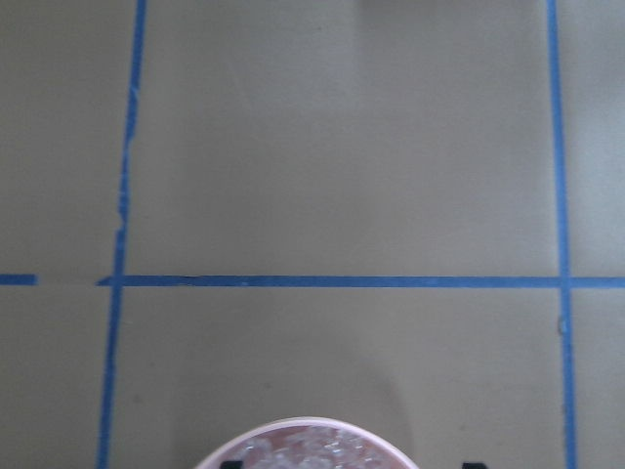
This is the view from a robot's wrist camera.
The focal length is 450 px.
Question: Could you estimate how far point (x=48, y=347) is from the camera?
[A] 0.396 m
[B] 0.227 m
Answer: A

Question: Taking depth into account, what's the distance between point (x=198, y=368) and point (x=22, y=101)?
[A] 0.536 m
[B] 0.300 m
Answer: B

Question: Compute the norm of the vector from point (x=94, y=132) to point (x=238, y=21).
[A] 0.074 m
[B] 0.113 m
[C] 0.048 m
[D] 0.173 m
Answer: D

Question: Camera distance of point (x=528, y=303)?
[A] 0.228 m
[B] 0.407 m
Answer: B

